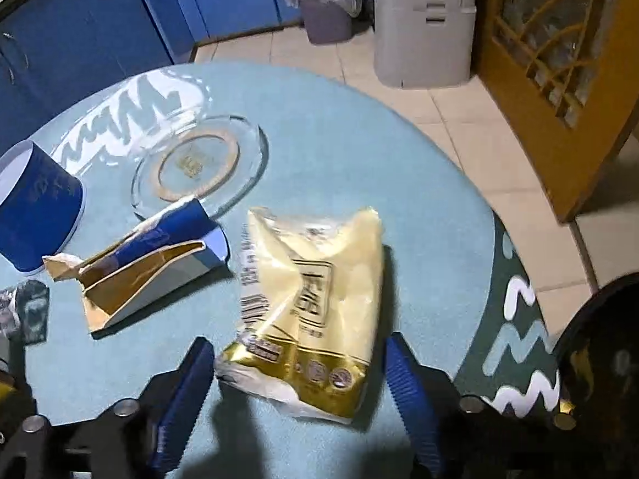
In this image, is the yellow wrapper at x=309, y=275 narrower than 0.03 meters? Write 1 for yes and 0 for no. 0
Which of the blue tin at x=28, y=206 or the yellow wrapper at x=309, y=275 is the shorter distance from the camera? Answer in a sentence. Of the yellow wrapper at x=309, y=275 and the blue tin at x=28, y=206, the one nearer the lens is the yellow wrapper.
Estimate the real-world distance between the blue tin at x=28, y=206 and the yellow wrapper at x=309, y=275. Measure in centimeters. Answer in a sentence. The blue tin at x=28, y=206 and the yellow wrapper at x=309, y=275 sit about 17.0 centimeters from each other.
